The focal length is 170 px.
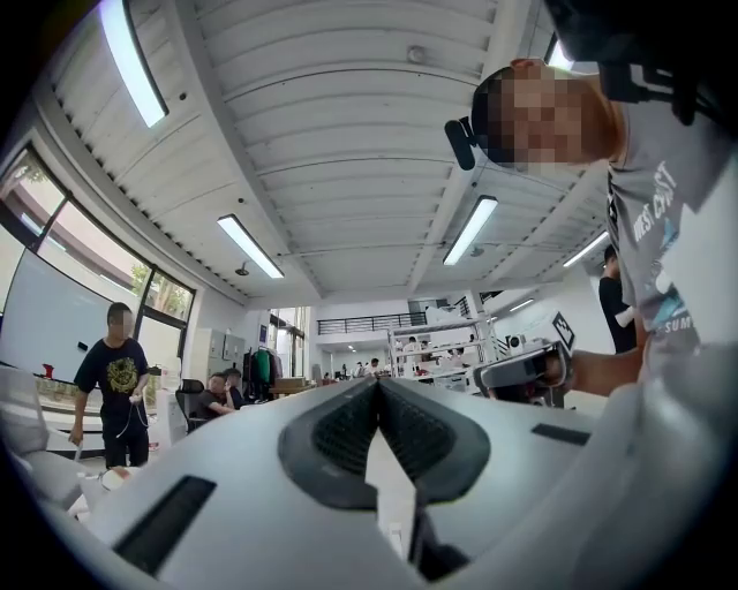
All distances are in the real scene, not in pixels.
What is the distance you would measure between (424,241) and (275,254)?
88.85 inches

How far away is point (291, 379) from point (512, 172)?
16.982ft

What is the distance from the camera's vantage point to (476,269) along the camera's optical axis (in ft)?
11.11

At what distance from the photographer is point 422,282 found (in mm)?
3786

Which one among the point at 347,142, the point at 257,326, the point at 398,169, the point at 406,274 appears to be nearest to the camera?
the point at 347,142

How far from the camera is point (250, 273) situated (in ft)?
9.11

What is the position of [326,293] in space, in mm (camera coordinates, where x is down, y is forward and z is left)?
(-28, 3703, 971)

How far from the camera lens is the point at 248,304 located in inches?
141.62

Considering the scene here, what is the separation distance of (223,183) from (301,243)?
121.4 cm

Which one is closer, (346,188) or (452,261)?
(346,188)

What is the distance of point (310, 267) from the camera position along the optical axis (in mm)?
2858

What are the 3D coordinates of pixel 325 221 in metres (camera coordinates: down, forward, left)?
(-0.879, 1.973, 0.554)

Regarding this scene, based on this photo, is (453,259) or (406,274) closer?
(453,259)

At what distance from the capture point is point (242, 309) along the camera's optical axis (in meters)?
3.54

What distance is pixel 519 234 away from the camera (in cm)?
234.5

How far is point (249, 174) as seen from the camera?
1144 mm

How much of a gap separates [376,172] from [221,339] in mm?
3266
